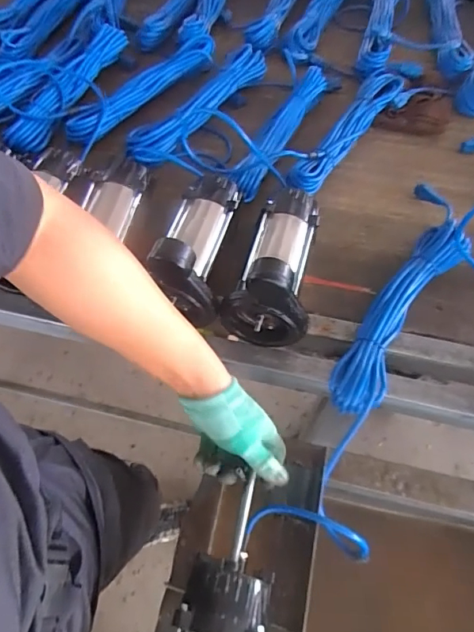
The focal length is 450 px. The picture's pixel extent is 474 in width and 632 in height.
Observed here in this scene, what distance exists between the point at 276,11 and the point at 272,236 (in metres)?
0.673

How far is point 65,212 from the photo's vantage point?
387 mm

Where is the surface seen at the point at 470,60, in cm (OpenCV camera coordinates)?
(47.2, -51.6, 93.0)

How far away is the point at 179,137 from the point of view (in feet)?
2.713

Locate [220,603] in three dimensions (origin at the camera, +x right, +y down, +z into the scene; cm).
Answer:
(-1.6, 27.5, 43.2)

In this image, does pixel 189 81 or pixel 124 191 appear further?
pixel 189 81

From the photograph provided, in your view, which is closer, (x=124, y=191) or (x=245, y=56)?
(x=124, y=191)

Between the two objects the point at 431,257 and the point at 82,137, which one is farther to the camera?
the point at 82,137

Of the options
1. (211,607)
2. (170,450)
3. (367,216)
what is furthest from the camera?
(170,450)

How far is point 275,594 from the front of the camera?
0.509 m

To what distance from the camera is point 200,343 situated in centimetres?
46.1

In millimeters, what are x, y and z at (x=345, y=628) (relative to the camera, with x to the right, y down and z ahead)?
(167, 480, 698)

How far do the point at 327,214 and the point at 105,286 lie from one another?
48.9cm

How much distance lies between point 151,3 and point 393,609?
142.6 cm

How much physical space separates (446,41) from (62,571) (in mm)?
1114

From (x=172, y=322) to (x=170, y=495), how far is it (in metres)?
1.014

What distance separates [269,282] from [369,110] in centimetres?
51.1

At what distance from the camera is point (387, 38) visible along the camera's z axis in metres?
0.937

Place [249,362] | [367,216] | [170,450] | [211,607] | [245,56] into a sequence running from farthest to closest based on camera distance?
[170,450] > [245,56] > [367,216] > [249,362] > [211,607]

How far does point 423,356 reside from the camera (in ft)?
2.181

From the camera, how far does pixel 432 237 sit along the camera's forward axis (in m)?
0.720

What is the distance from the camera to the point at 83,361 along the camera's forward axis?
149.3cm

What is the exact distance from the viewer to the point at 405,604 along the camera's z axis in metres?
0.698
